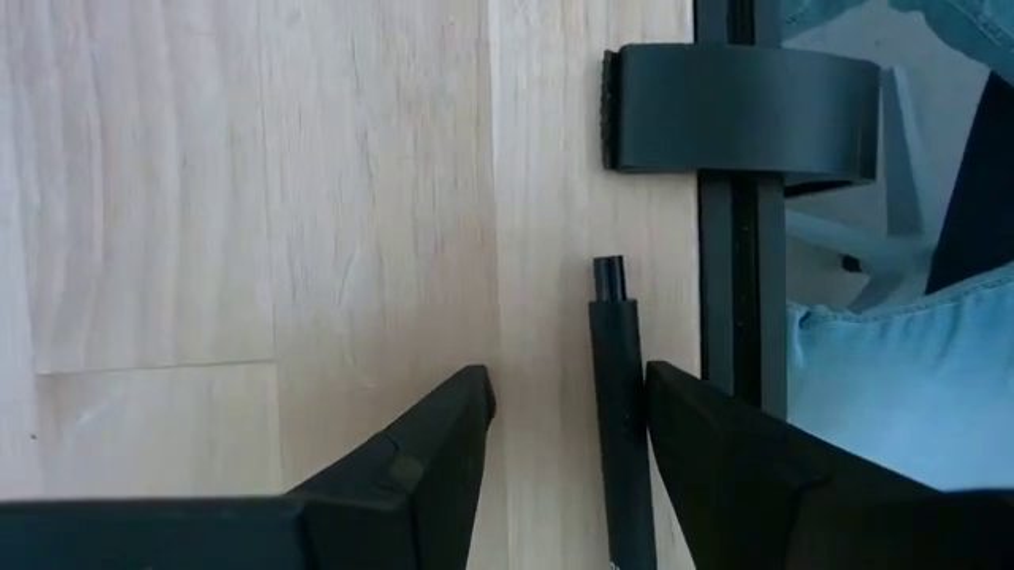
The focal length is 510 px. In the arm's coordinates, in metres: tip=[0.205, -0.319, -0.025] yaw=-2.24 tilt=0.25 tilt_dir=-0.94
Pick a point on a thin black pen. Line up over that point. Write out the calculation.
Thin black pen: pixel (618, 398)
Where the gripper would land: (558, 379)
Offset right in the picture ≈ 0.008 m
Offset up in the picture ≈ 0.001 m
Picture right, in the arm's axes = (cos(yaw), sin(yaw)) = (cos(-2.24), sin(-2.24)) = (-0.620, -0.784)
Picture up, in the arm's axes = (-sin(yaw), cos(yaw)) = (0.784, -0.620)
Move = offset right × picture right + offset up × picture up = 0.008 × (-0.620, -0.784) + 0.001 × (0.784, -0.620) = (-0.004, -0.007) m
New position = tip + move = (0.205, -0.319) + (-0.004, -0.007) = (0.201, -0.326) m
Length of the move = √((-0.004)² + (-0.007)²) = 0.008 m
Lined up to begin with (within 0.02 m)? 0.008 < 0.02, so yes
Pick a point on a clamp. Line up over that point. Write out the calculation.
Clamp: pixel (737, 102)
Where the gripper would land: (558, 379)
Offset right in the picture ≈ 0.027 m
Offset up in the picture ≈ 0.052 m
Picture right, in the arm's axes = (cos(yaw), sin(yaw)) = (cos(-2.24), sin(-2.24)) = (-0.620, -0.784)
Picture up, in the arm's axes = (-sin(yaw), cos(yaw)) = (0.784, -0.620)
Move = offset right × picture right + offset up × picture up = 0.027 × (-0.620, -0.784) + 0.052 × (0.784, -0.620) = (0.024, -0.053) m
New position = tip + move = (0.205, -0.319) + (0.024, -0.053) = (0.229, -0.372) m
Length of the move = √(0.024² + (-0.053)²) = 0.058 m
Lined up to begin with (within 0.02 m)? 0.058 ≥ 0.02, so no
